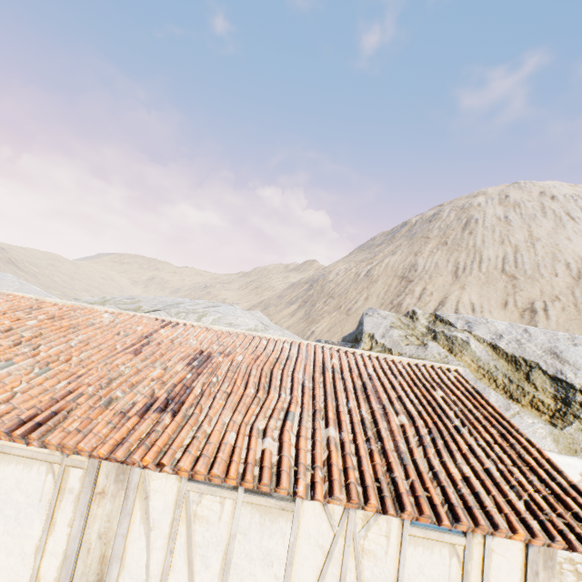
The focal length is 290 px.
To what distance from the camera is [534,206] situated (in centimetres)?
5481

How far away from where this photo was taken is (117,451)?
318cm

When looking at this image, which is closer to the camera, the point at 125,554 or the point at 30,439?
the point at 30,439

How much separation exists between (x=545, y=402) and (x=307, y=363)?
31.8ft

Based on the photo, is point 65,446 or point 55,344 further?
point 55,344

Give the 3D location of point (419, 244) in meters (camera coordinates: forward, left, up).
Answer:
(56.22, -24.86, 9.05)

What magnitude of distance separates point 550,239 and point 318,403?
186 feet

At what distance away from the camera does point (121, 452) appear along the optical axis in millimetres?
3184

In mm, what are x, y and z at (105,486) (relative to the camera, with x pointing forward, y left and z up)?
(4027, 2574, -2712)

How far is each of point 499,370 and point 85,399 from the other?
1371cm

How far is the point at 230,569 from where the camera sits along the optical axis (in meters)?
3.77

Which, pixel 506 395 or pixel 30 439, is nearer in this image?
pixel 30 439

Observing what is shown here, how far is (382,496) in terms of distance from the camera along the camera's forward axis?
3162 mm

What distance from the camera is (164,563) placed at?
3.80 metres

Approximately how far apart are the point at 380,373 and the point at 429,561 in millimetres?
2960

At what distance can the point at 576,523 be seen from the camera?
3.18m

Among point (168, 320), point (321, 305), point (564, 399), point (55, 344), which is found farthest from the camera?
point (321, 305)

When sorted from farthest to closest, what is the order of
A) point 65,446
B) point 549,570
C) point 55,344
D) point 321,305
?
point 321,305, point 55,344, point 549,570, point 65,446

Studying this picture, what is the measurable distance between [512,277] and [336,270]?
3174 centimetres

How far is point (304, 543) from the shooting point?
12.4 feet

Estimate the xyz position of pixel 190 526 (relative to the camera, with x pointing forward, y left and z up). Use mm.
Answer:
(3861, 1333, -3119)

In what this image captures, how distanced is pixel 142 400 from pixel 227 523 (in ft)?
6.56

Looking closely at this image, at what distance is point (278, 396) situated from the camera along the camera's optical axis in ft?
15.6
